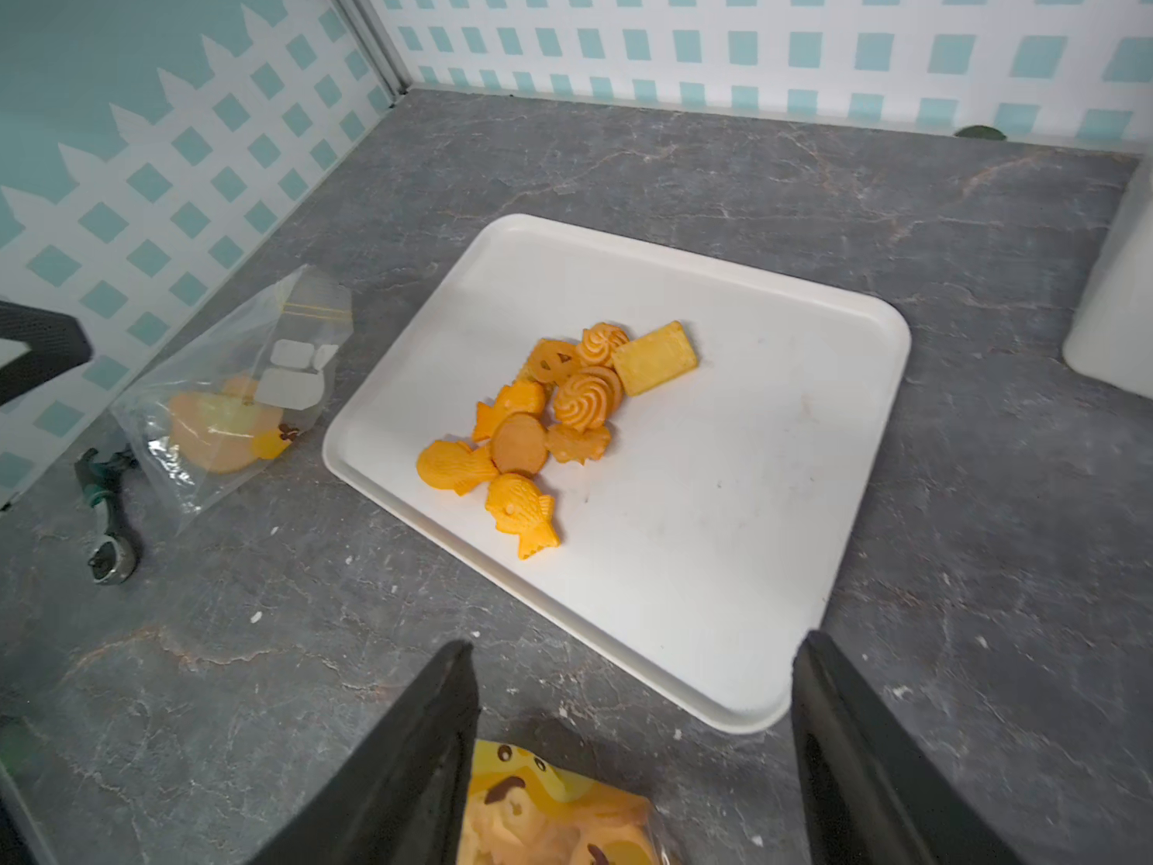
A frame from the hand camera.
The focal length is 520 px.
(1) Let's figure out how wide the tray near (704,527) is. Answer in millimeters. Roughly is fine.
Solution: 278
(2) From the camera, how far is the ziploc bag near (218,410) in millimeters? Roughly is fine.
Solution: 388
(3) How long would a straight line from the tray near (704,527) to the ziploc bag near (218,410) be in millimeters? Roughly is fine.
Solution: 365
